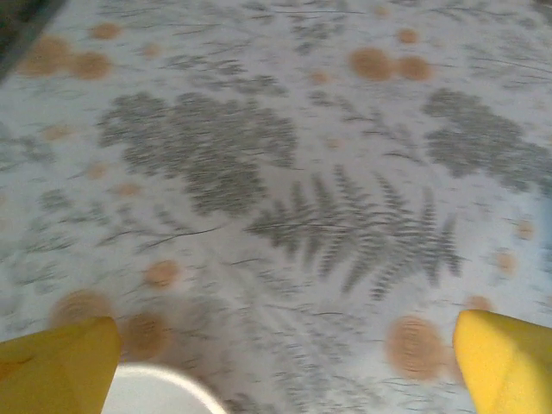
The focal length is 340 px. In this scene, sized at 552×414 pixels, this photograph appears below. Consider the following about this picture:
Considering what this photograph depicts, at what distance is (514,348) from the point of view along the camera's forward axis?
0.070 metres

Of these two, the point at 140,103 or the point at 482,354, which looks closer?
the point at 482,354

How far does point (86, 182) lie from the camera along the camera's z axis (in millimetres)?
242

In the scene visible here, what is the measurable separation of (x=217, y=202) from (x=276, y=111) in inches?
3.63

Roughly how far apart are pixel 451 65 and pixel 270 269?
257mm

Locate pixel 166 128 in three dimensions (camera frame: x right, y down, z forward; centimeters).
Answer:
(-8.9, -6.3, 26.4)

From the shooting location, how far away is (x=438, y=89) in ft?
0.991

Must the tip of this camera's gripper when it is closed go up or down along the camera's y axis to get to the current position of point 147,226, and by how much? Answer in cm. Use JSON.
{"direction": "up", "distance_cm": 2.1}

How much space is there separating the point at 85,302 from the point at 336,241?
17.3 centimetres

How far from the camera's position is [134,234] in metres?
0.233

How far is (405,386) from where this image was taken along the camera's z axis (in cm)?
21.4

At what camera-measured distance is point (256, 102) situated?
279 mm

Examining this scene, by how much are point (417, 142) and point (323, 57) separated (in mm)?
113

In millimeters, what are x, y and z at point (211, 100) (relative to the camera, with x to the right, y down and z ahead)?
(-55, -88, 276)

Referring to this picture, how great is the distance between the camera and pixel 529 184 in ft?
0.904

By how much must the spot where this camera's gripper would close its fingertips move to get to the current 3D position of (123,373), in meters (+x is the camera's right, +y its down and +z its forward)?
(-0.083, 0.052, 0.080)

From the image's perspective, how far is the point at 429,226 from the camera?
0.835 feet

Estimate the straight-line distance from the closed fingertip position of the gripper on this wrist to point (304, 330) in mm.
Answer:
136

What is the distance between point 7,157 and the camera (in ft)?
0.799

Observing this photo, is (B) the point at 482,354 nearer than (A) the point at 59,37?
Yes

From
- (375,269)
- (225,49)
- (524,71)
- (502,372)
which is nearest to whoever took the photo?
(502,372)

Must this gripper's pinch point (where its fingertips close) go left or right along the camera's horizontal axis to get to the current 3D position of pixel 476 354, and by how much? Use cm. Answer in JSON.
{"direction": "right", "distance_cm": 4.8}

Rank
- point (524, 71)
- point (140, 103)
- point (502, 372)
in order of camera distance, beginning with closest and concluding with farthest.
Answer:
point (502, 372), point (140, 103), point (524, 71)

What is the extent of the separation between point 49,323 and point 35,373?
0.580 feet

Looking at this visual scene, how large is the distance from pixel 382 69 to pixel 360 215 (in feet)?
0.476

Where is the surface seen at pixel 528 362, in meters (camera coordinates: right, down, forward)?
(0.050, 0.031, 0.067)

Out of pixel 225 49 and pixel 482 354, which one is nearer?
pixel 482 354
